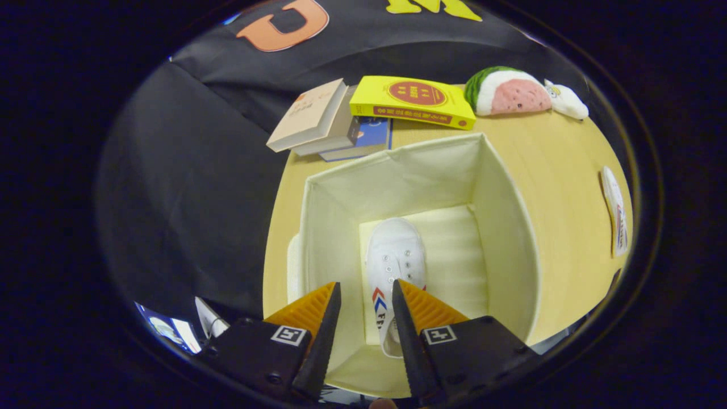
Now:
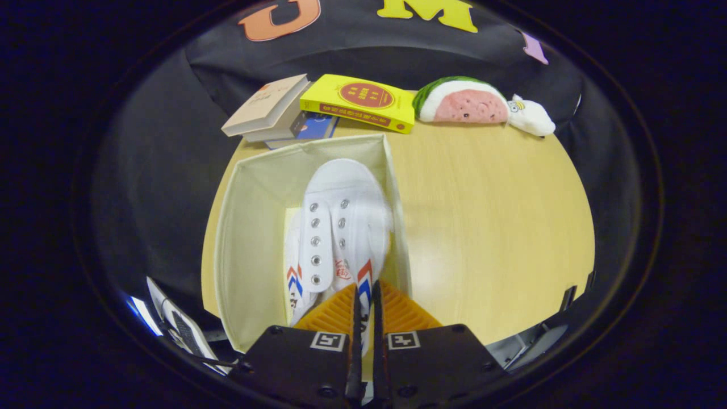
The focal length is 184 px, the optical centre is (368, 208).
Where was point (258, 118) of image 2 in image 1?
[308, 128]
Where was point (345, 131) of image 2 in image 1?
[404, 133]
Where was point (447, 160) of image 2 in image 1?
[515, 155]
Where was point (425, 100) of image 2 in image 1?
[478, 93]
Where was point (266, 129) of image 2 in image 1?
[319, 140]
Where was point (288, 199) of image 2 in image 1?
[365, 214]
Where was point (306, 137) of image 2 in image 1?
[366, 143]
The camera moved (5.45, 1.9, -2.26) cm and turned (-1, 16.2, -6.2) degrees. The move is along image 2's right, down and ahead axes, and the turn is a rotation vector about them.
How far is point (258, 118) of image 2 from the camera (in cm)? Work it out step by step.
In image 1: (308, 128)
Lens distortion: too large to triangulate
Depth by eye ≈ 28.9 cm
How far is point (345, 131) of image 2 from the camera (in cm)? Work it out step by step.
In image 1: (404, 133)
Lens distortion: too large to triangulate
Depth by eye ≈ 40.1 cm
